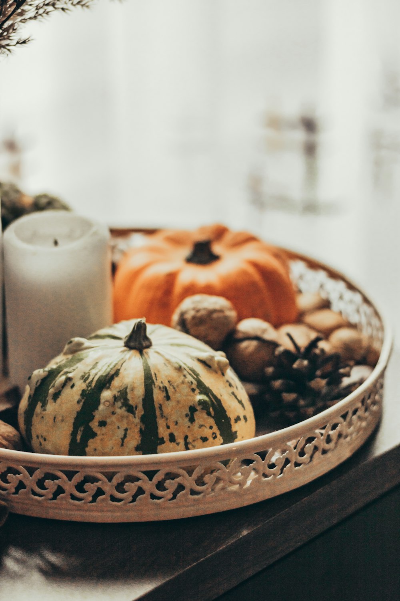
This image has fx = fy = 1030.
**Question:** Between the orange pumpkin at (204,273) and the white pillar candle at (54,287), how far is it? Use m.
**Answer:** 0.116 meters

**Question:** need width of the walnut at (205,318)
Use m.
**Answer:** 0.038 meters

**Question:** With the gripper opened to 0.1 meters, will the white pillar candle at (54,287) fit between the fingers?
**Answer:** Yep

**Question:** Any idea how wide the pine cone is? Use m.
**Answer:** 0.049 meters

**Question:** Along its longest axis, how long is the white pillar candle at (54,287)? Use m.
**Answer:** 0.112 meters

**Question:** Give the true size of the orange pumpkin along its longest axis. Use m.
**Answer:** 0.117 meters

